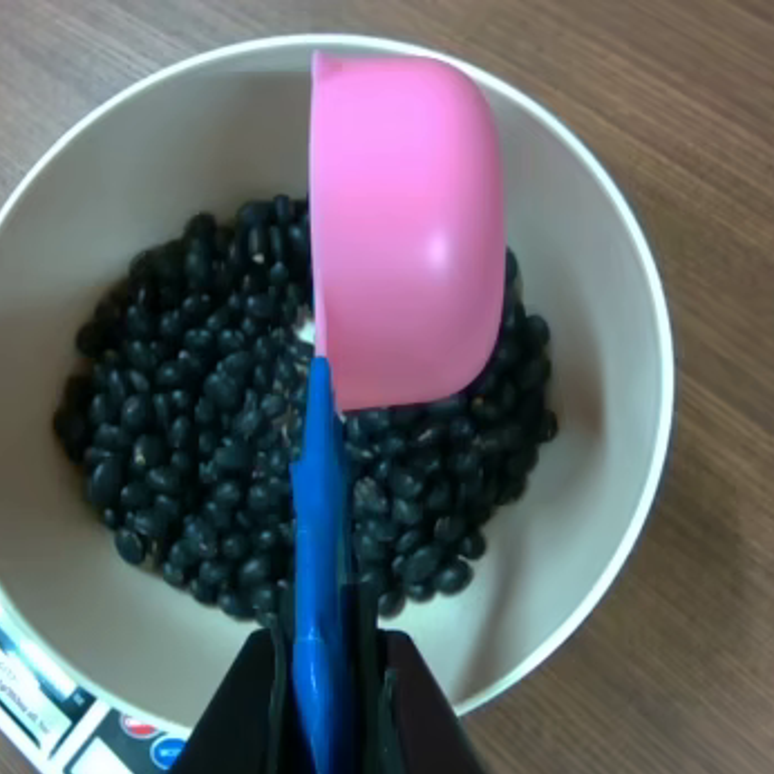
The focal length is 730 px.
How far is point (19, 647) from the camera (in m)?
0.24
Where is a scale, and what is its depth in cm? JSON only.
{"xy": [101, 752], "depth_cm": 23.4}
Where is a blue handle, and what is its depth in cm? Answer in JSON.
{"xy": [321, 470], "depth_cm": 9.5}
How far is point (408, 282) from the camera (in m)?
0.13
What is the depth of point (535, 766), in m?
0.23
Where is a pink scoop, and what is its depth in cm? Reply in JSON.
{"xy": [403, 153], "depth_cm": 12.6}
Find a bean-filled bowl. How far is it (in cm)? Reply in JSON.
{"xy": [121, 410], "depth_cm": 20.8}
